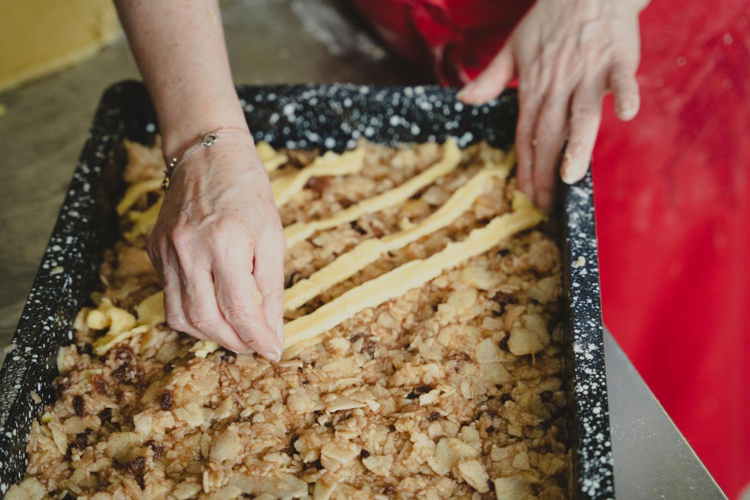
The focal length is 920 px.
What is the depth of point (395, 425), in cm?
52.5
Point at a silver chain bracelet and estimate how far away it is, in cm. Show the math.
Location: (195, 149)
Edge pixels: (161, 181), (244, 130)
Apparent span = sqrt((244 - 161)^2 + (181 - 130)^2) = 97 px
Actual span ≈ 6.0 cm
Distance from the camera = focal length * actual span / apparent span = 920 * 6.0 / 97 = 56.9 cm
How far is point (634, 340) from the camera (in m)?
0.739
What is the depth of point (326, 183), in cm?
65.6
